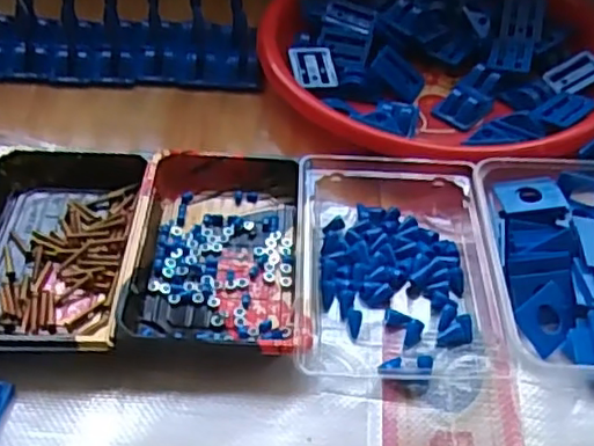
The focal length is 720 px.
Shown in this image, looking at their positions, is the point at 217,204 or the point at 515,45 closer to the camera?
the point at 217,204

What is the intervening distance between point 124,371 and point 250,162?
177 millimetres

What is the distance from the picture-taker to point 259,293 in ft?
1.47

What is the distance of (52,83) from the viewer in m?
0.61

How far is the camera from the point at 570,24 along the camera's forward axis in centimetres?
62.8

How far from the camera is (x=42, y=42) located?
62.2cm

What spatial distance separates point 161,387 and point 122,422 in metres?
0.03

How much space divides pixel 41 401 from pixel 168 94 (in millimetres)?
285

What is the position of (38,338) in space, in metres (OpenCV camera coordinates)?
(-0.144, 0.064, 0.412)

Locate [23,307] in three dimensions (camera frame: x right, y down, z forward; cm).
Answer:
(-16.2, 5.0, 43.8)

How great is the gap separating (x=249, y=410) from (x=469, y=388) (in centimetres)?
12.3

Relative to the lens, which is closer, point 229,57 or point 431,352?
point 431,352

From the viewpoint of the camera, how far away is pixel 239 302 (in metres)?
0.44

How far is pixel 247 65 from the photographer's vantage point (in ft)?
1.99

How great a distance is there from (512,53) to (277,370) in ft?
1.18

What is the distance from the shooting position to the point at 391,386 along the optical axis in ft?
1.33

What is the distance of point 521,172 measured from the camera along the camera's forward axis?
49.0 centimetres

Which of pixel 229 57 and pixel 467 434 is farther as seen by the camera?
pixel 229 57

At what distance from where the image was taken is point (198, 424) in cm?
39.0

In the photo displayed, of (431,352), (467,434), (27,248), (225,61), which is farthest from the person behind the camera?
(225,61)

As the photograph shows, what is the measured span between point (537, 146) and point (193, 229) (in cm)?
24.7

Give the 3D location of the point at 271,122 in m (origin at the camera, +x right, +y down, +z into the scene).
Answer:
(-0.020, -0.081, 0.580)

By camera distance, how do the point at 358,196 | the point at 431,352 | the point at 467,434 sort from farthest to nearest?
the point at 358,196 > the point at 431,352 > the point at 467,434
